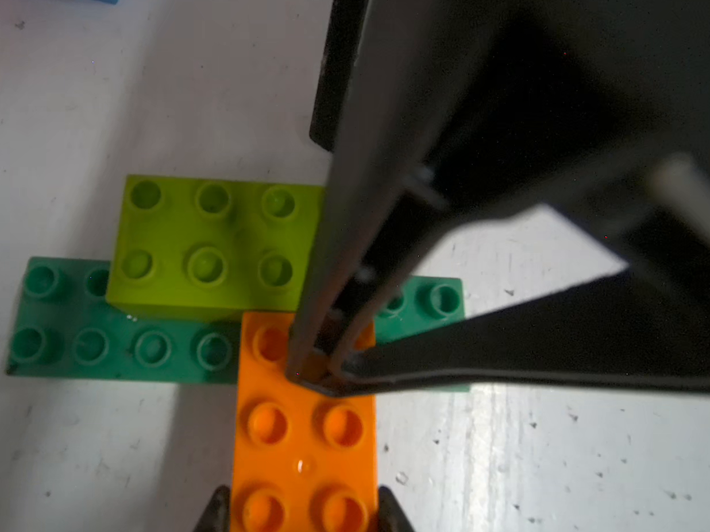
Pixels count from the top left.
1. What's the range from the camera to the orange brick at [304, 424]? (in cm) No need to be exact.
approximately 8 centimetres
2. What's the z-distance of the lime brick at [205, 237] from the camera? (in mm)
approximately 92 millimetres
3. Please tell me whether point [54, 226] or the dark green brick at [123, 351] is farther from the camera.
point [54, 226]
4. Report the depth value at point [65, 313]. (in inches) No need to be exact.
approximately 4 inches
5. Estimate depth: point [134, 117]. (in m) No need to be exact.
approximately 0.14 metres
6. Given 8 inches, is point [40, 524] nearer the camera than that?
yes
